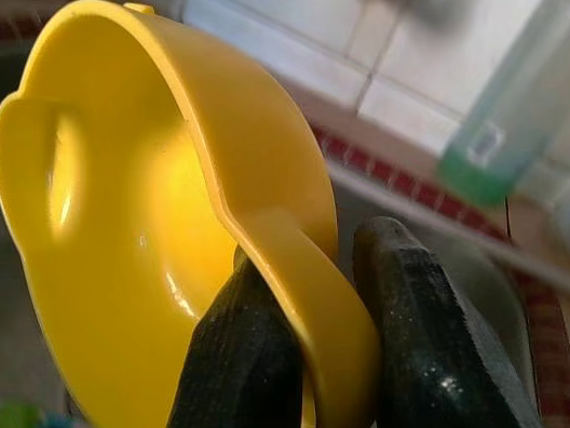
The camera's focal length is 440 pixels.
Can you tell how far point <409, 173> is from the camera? approx. 33.7 cm
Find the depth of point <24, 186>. approx. 15.3 cm
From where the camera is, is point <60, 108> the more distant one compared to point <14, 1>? no
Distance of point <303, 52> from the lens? approx. 37.5 cm
